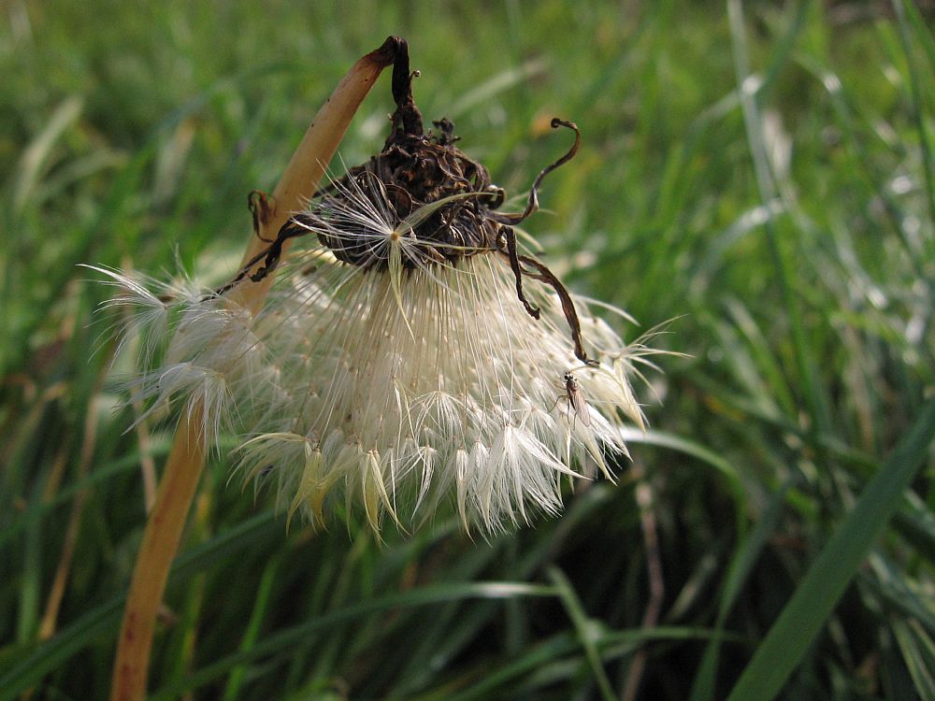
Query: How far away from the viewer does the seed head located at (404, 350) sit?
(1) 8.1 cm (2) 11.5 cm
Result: 1
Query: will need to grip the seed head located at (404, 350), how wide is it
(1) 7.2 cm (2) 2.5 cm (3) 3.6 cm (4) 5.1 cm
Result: 3
